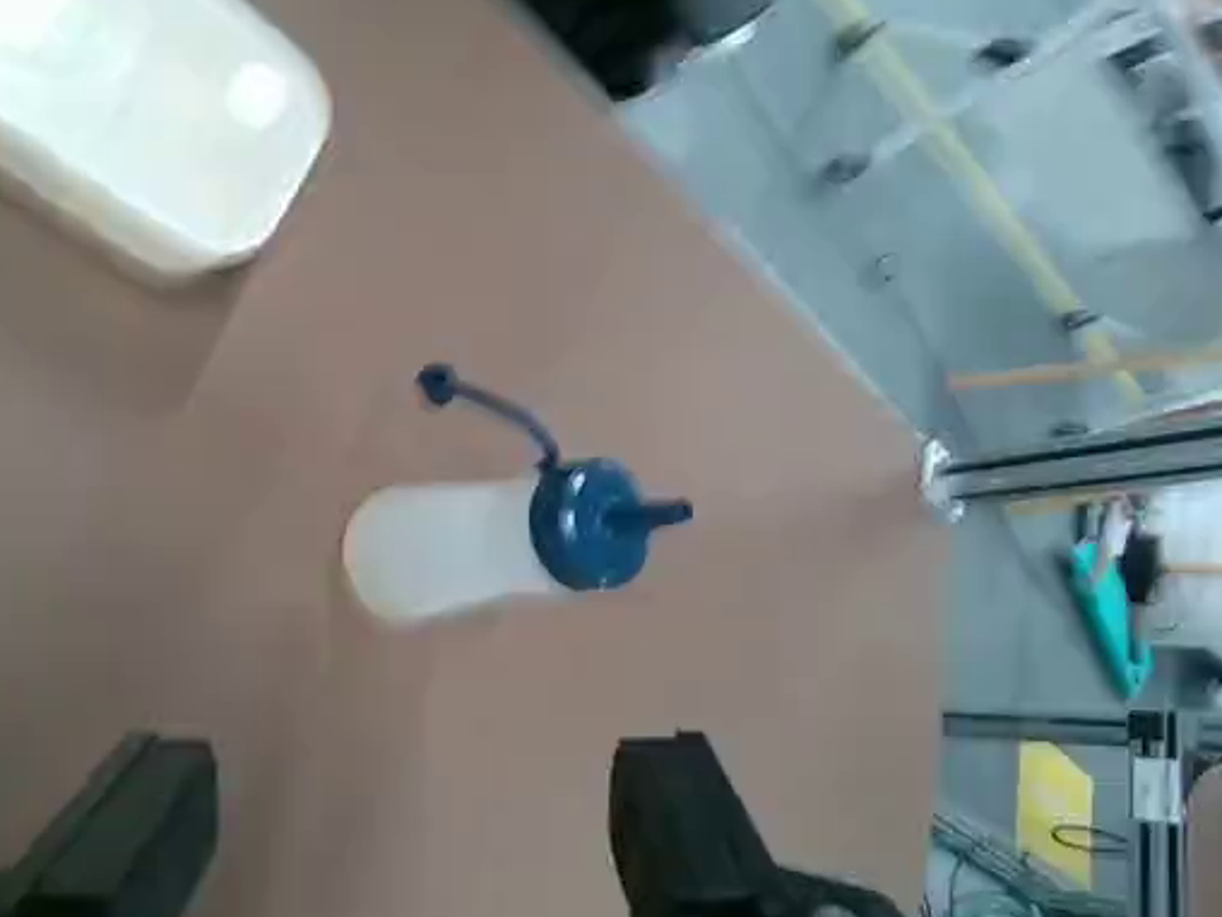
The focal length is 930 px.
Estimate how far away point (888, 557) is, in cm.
80.8
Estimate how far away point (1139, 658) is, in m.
2.887
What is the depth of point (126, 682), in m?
0.404
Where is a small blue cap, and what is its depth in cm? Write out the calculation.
Position in the image: (592, 518)
Edge pixels: (535, 492), (646, 555)
Size in the image = sqrt((646 - 535)^2 + (555 - 492)^2) = 128 px
Actual size ≈ 5.3 cm
Depth = focal length * actual size / size in the image = 930 * 5.3 / 128 = 38.5 cm
